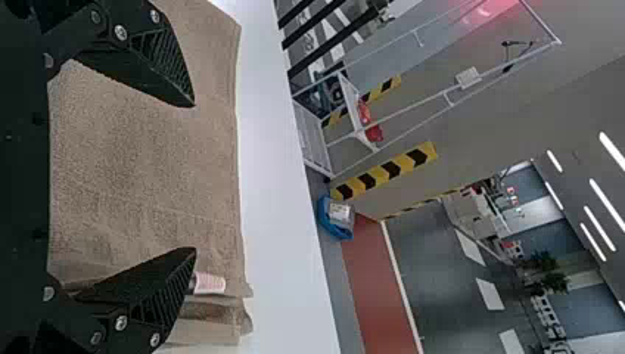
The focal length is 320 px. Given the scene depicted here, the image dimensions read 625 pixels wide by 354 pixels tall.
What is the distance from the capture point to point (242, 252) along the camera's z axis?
0.31 metres

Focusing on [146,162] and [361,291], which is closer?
[146,162]

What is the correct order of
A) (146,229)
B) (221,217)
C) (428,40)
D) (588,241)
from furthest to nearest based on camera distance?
(588,241) → (428,40) → (221,217) → (146,229)

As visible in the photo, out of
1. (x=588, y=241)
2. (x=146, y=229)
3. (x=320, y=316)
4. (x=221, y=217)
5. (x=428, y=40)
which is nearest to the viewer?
(x=146, y=229)

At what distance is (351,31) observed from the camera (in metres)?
2.13

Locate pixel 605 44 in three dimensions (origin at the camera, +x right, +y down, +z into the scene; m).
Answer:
(1.468, -0.666, 1.623)

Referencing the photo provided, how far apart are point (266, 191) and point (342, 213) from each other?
1.76 m

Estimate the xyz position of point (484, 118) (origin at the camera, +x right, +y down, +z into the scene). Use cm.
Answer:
(98.7, -33.7, 188.2)

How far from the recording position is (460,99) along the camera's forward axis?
72.76 inches

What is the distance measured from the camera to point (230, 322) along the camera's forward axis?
252 millimetres

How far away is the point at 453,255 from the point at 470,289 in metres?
0.58

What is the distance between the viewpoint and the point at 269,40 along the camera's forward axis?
608 mm

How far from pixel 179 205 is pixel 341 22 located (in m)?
6.31

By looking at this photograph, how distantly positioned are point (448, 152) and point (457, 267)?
12.017ft

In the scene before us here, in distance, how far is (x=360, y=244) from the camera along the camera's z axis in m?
2.45

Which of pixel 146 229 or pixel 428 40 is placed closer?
pixel 146 229

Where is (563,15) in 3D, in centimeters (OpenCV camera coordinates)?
(138.3, -89.8, 178.0)

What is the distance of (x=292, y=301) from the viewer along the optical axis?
0.35m

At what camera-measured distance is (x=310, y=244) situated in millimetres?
422

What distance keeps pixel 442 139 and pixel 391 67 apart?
75.5 centimetres

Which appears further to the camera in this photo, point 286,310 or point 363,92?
point 363,92

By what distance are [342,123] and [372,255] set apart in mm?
1077

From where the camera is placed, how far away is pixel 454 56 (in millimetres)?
2136
